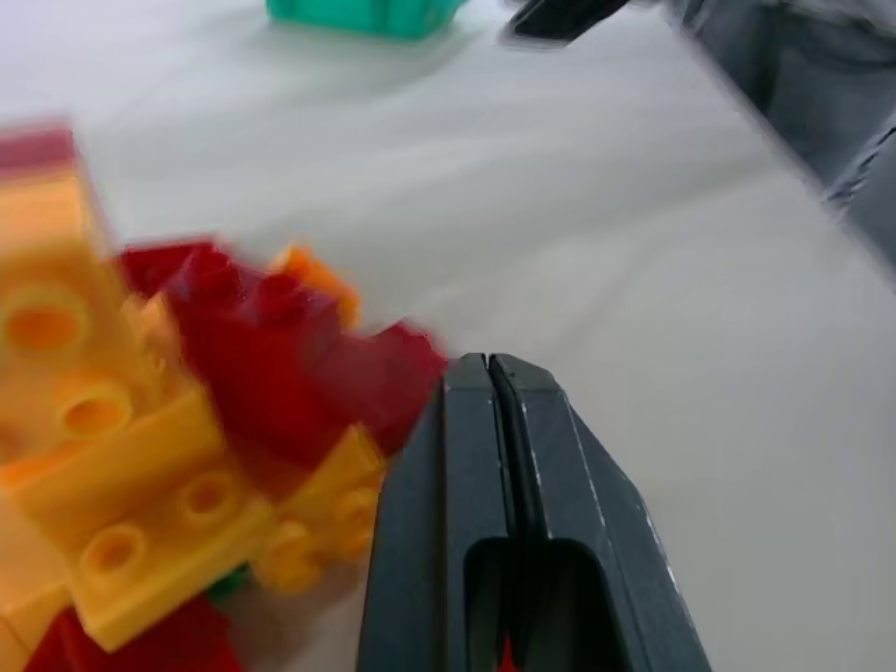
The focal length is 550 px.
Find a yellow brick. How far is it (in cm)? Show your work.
Position in the image: (163, 553)
Edges: (139, 511), (194, 593)
Span in the image = √((194 - 139)² + (593 - 511)²) = 99 px
True span ≈ 1.8 cm
Depth = focal length × true span / span in the image = 550 × 1.8 / 99 = 10.0 cm
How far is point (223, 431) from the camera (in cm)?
11.7
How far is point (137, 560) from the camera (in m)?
0.092
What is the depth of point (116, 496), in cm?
9.2
